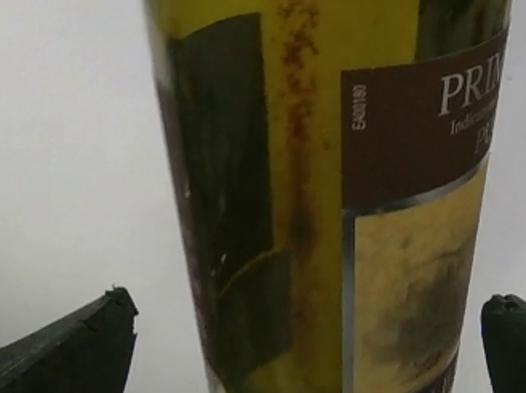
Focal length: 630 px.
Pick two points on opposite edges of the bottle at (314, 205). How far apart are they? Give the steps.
True span: about 6.5 cm
Opposite edges: (178, 205), (480, 205)
Span in the image = 480 - 178 = 302 px
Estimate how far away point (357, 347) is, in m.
0.14
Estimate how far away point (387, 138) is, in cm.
11.2
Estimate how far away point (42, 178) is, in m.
0.45
